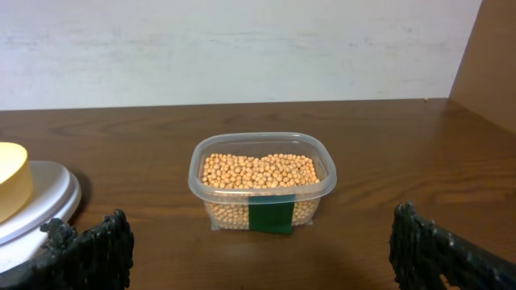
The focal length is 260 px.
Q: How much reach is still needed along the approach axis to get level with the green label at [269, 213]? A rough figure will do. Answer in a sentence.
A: The gripper's remaining advance to be level with the green label at [269, 213] is 147 mm.
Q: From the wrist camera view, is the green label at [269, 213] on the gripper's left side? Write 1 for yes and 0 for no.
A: 0
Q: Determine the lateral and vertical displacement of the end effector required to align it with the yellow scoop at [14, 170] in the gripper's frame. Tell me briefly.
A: It's 243 mm to the left and 62 mm down.
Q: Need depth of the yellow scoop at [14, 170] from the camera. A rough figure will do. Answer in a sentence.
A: Judging by eye, the yellow scoop at [14, 170] is 261 mm from the camera.
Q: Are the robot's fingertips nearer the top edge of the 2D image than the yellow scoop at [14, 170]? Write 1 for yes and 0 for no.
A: 0.
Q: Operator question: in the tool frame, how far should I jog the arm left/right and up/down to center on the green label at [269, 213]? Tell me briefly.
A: Shift 14 mm to the right and 110 mm down.
